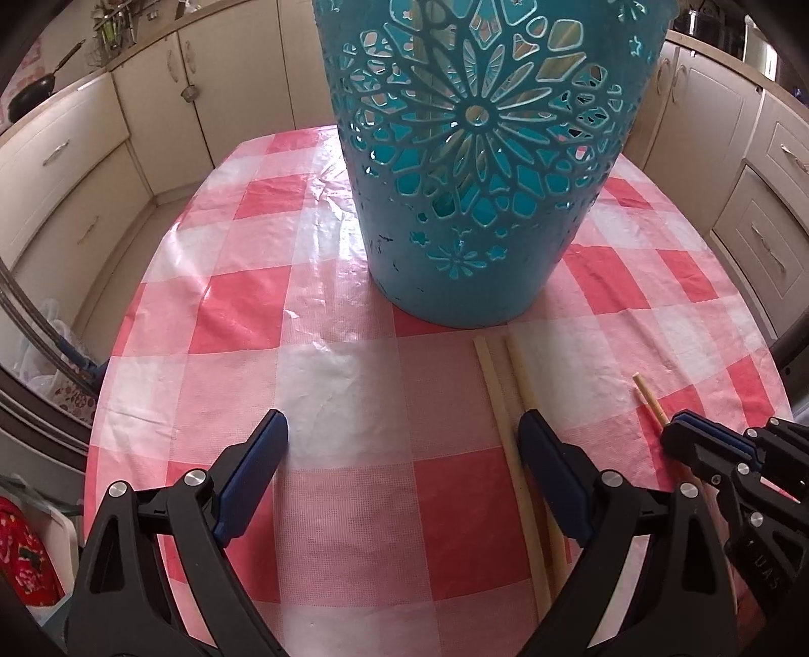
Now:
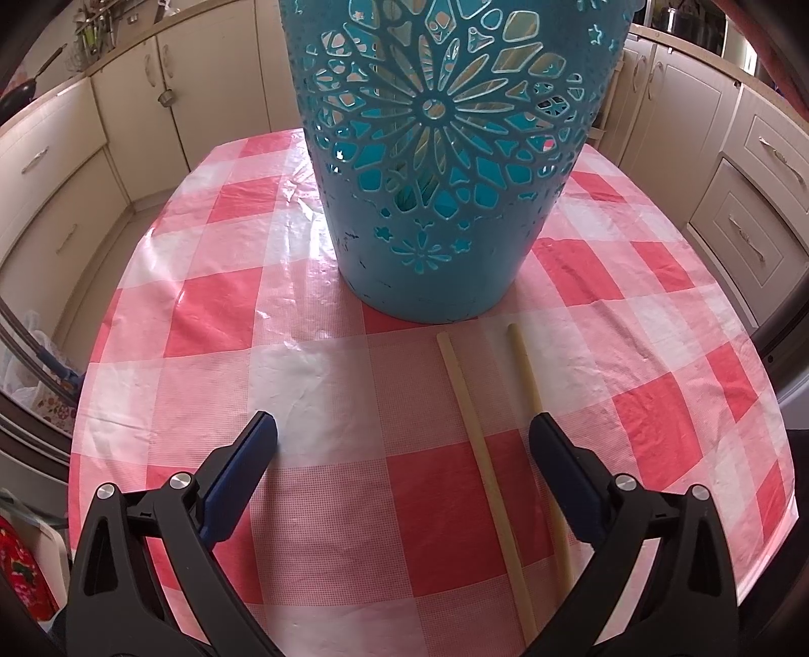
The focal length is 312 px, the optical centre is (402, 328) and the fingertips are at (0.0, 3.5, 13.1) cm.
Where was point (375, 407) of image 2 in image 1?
[404, 411]
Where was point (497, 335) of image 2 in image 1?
[526, 342]
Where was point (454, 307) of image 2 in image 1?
[486, 313]
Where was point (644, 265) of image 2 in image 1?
[670, 274]
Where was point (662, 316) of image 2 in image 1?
[686, 327]
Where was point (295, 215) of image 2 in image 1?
[324, 213]
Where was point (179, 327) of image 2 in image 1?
[205, 323]
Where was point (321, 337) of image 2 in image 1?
[351, 338]
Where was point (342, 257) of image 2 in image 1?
[374, 259]
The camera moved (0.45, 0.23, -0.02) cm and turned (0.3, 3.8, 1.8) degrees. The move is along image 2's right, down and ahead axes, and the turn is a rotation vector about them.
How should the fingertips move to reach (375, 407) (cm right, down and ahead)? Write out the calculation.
In image 1: (404, 411)
Lens distortion: small
Corrected for the turn = (404, 411) rotated by (-0.3, -3.8, -1.8) degrees = (386, 413)
Shift in x = 386 - 375 = 11 px
Pixels from centre = 386 - 402 = -16 px
Depth = (focal length * move right - pixels from centre * move ahead) / shift = (312 * 0.45 - (-16) * (-0.02)) / 11 = (140.4 - 0.32) / 11 = 140.08 / 11 = 12.7 cm
Right of the camera = (x - centre x) * depth / focal length = (375 - 402) * 12.7 / 312 = -1.1 cm
Down from the camera = (y - centre y) * depth / focal length = (407 - 328) * 12.7 / 312 = 3.2 cm
Offset = (right, down, depth) - fingertips = (-1.1, 3.2, 12.7) - (0.0, 3.5, 13.1) = (-1.1, -0.3, -0.4) cm
If I closed now, would that point be between the fingertips? yes
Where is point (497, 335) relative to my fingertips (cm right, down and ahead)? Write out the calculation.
In image 1: (526, 342)
Lens distortion: small
Corrected for the turn = (526, 342) rotated by (-0.3, -3.8, -1.8) degrees = (503, 340)
Shift in x = 503 - 497 = 6 px, too small to triangulate
Estimated depth: about 14.3 cm
Right of the camera = (x - centre x) * depth / focal length = (497 - 402) * 14.3 / 312 = 4.4 cm
Down from the camera = (y - centre y) * depth / focal length = (335 - 328) * 14.3 / 312 = 0.3 cm
Offset = (right, down, depth) - fingertips = (4.4, 0.3, 14.3) - (0.0, 3.5, 13.1) = (4.4, -3.2, 1.2) cm
If I closed now, would that point be between the fingertips? no
